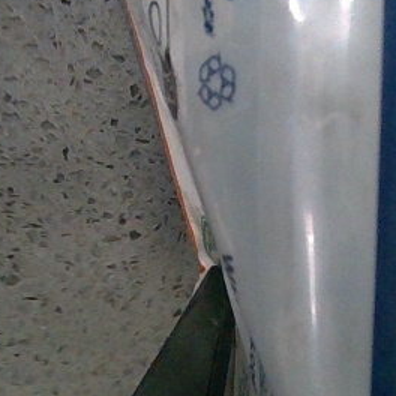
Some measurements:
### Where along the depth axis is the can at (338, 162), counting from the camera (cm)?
5.5 cm

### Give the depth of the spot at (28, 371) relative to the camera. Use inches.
5.6 in

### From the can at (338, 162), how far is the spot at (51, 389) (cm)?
11.4 cm

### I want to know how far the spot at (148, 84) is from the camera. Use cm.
14.0 cm

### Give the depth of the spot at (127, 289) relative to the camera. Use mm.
151 mm

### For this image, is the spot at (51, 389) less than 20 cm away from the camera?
yep

